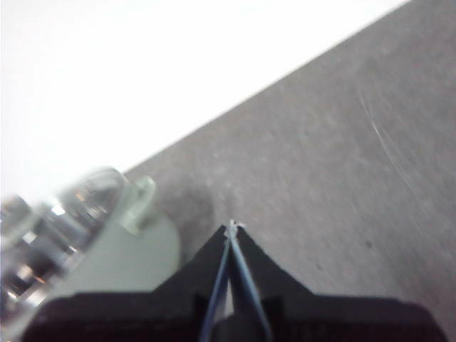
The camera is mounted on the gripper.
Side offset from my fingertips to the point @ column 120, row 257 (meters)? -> left: 0.117 meters
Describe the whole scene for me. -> A plain dark grey surface fills most of the view, with a bright white area beyond its slanted edge at the upper left. A pale greenish-grey object with a shiny, metallic-looking top sits at the lower left. Dark gripper parts show at the bottom edge.
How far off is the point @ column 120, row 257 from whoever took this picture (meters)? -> 0.336 meters
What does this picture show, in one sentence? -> A wrist camera view of a grey surface with a pale, shiny-topped object at the left and a dark gripper at the bottom.
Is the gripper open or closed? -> It looks closed, or nearly so.
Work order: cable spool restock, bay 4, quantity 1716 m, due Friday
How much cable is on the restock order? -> The order lists 1716 m of cable.
